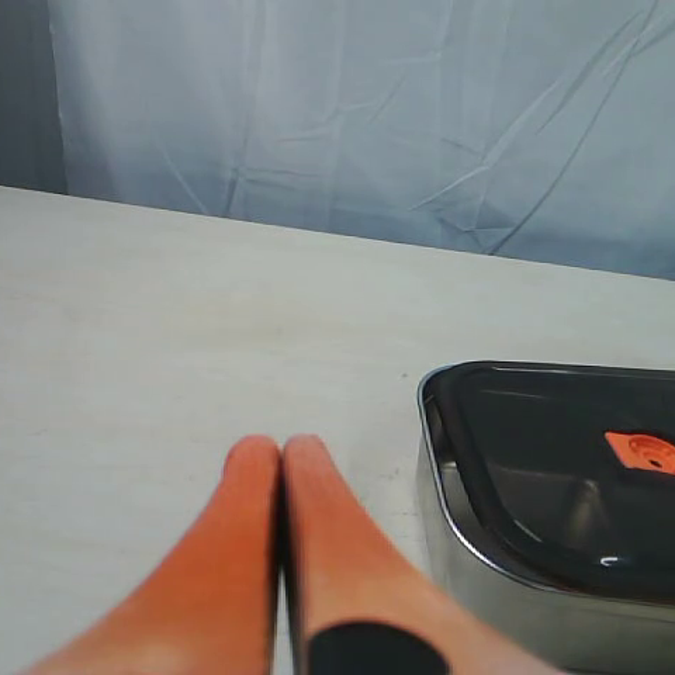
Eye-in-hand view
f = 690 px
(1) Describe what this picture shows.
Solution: A gripper with two closed orange fingers is held over a pale tabletop, with a metal container with a black lid on the right and a wrinkled grey-blue sheet hanging behind.
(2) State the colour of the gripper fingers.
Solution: The gripper fingers are orange.
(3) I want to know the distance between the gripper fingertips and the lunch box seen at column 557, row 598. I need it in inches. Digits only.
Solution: 8
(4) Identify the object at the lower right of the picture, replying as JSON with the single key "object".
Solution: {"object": "metal container with a black lid"}
